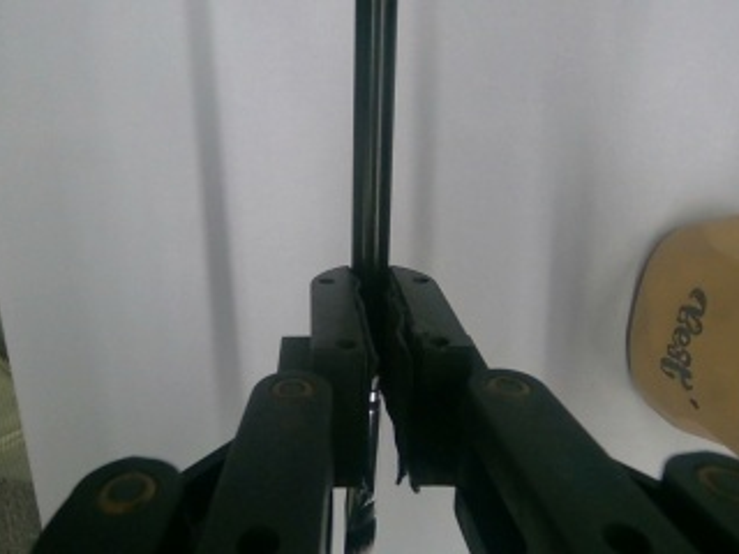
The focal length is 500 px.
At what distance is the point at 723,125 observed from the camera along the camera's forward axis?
0.200m

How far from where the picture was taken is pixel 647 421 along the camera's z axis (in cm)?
22.4

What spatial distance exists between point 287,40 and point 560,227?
12.2 cm

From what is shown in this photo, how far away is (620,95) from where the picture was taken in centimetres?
19.2

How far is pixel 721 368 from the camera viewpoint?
0.164 meters

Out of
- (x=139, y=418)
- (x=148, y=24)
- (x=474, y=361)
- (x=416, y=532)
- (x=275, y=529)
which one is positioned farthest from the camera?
(x=416, y=532)

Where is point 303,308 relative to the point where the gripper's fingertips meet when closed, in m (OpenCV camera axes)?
(-0.024, 0.005, 0.078)

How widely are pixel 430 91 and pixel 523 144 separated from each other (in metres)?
0.040

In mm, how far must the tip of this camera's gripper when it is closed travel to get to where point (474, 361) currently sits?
40

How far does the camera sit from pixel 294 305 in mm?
190

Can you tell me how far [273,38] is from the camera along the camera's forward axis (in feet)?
0.556

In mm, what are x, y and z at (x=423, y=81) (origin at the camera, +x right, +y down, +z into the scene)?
(19, -69, 180)

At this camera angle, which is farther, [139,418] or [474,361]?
[139,418]

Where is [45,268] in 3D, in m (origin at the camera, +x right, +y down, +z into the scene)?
(-0.119, -0.003, 0.173)

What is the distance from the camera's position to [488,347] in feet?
0.675

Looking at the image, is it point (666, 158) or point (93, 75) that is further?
point (666, 158)

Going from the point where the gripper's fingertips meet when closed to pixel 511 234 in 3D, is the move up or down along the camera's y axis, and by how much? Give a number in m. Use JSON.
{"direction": "up", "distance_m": 0.023}

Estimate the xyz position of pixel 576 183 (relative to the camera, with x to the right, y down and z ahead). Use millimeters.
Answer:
(77, -35, 196)

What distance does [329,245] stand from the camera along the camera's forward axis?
18.8 centimetres

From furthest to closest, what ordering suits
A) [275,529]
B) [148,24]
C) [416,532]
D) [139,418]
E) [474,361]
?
[416,532] > [139,418] > [148,24] > [474,361] > [275,529]

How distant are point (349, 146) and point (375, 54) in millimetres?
103

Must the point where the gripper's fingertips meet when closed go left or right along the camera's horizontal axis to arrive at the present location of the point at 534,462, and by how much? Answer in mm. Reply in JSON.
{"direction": "right", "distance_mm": 19}

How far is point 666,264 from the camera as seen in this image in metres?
0.191

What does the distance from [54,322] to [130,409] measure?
4.4 cm

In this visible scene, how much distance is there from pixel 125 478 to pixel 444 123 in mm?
162

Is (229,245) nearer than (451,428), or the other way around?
(451,428)

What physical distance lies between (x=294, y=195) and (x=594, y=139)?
0.113 metres
